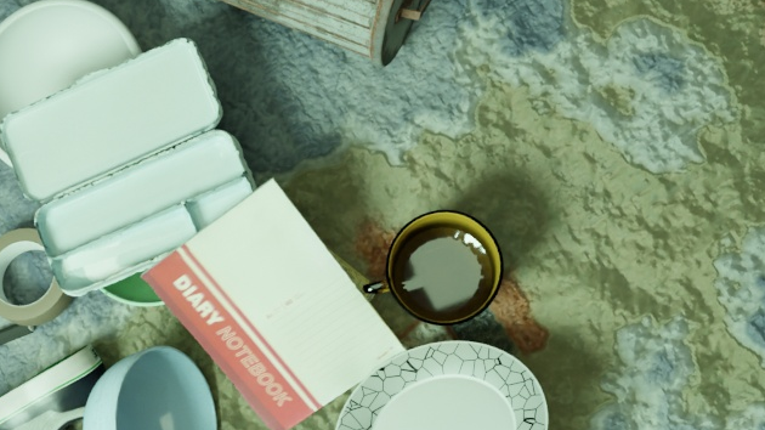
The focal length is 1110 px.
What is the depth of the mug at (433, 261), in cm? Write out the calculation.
Endpoints: (391, 240), (497, 294)
Real size ≈ 10.8 cm
Size in the image = √((497 − 391)² + (294 − 240)²) = 119 px
Distance from the camera = focal length × real size / size in the image = 1110 × 10.8 / 119 = 100.7 cm
